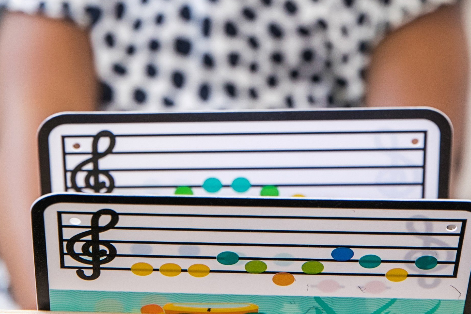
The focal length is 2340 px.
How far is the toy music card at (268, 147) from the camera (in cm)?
81.2
